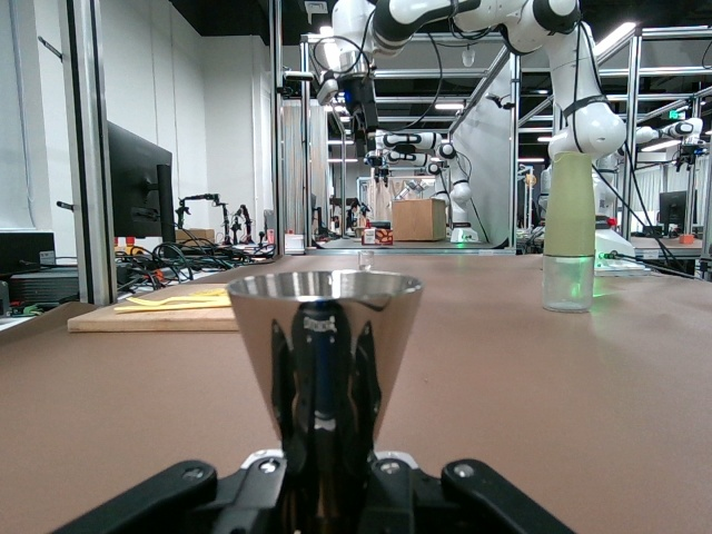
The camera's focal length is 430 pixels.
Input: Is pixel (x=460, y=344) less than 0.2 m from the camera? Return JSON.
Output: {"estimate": false}
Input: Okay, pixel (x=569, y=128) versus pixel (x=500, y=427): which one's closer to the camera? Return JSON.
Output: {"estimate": "pixel (x=500, y=427)"}
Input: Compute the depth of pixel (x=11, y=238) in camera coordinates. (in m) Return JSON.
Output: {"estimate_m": 0.707}
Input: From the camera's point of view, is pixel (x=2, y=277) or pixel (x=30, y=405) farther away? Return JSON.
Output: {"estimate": "pixel (x=2, y=277)"}
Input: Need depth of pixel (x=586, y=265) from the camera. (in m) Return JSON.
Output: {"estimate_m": 0.622}
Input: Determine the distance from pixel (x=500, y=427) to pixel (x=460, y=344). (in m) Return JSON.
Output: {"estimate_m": 0.196}
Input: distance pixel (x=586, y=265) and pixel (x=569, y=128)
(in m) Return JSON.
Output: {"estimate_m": 0.560}
